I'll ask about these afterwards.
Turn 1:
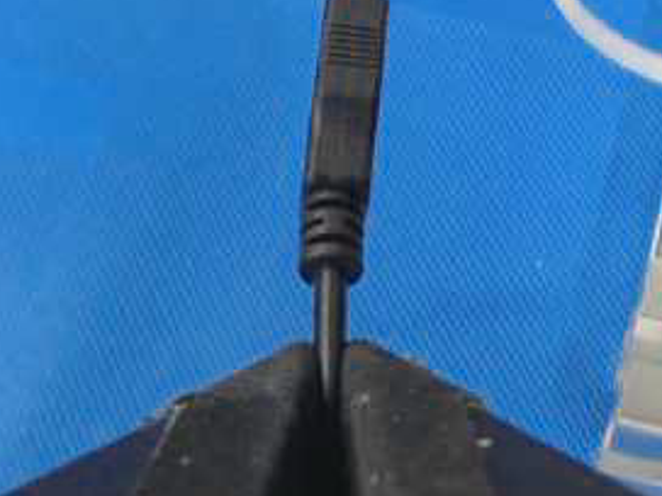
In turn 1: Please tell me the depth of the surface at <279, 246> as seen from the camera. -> ~27.6cm
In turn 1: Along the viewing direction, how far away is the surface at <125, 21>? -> ~30.1cm
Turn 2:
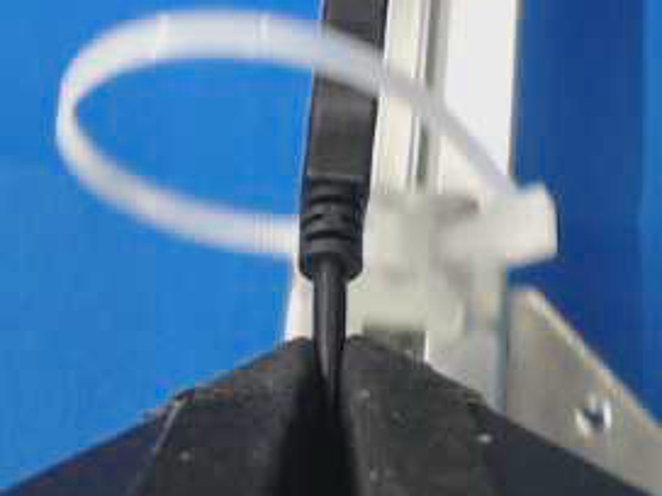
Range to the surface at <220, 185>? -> ~25.2cm
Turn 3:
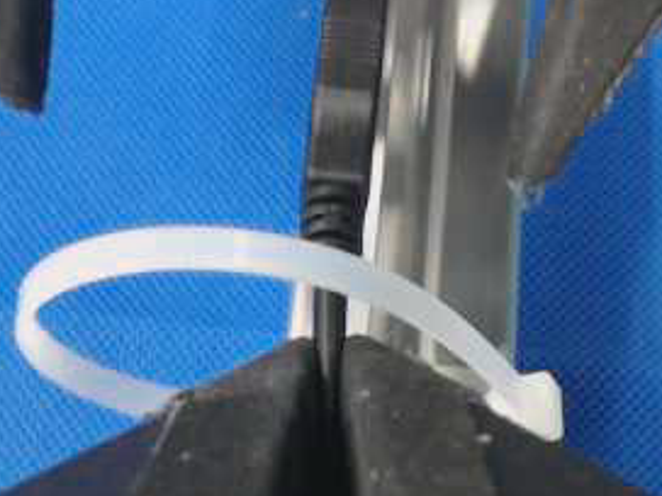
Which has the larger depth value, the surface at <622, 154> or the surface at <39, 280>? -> The surface at <622, 154>
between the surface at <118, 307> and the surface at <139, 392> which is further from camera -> The surface at <118, 307>
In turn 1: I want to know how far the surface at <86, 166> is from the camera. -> ~28.5cm
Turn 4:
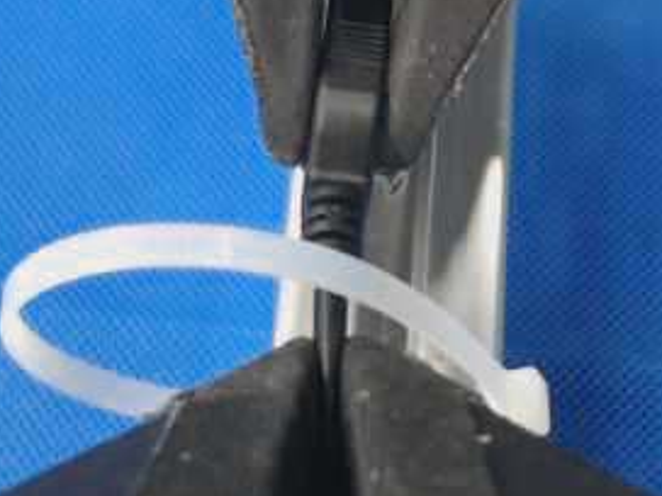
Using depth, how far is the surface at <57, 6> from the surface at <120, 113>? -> ~2.4cm
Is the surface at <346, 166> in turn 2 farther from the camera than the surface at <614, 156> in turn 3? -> Nope
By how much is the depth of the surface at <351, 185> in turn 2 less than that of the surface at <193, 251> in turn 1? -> 11.0cm
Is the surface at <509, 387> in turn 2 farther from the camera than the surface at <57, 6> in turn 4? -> Nope
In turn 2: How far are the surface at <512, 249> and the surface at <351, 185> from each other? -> ~4.6cm
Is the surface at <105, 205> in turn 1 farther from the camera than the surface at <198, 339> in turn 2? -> Yep
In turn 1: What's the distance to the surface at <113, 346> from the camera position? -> ~26.7cm
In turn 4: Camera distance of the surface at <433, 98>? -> ~16.7cm
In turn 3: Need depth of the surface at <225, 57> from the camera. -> ~25.9cm
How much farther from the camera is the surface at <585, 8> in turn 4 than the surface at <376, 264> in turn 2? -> 5.6cm
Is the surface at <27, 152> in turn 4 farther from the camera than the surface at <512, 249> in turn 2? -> Yep
